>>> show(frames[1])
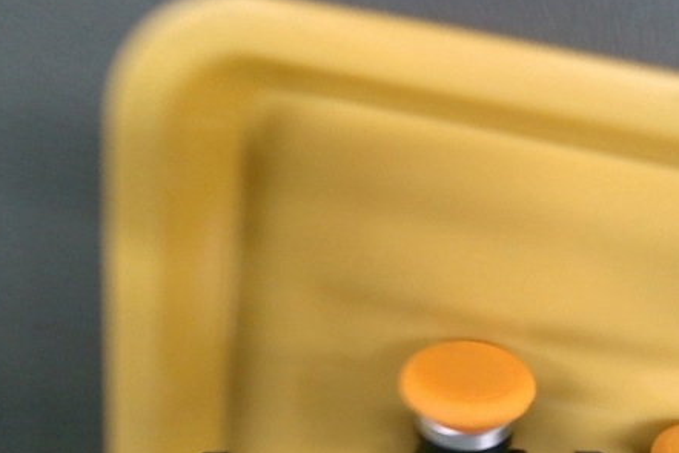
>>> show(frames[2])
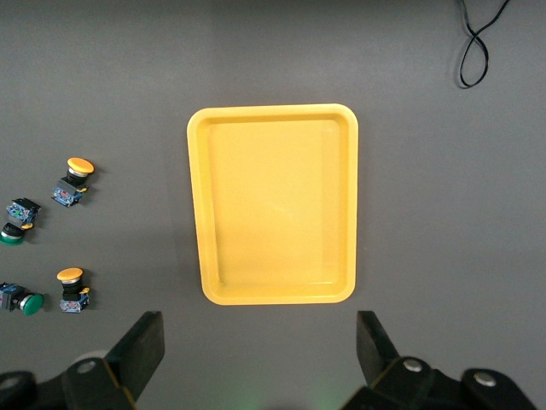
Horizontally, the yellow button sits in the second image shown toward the left.
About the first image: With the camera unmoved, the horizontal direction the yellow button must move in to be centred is left.
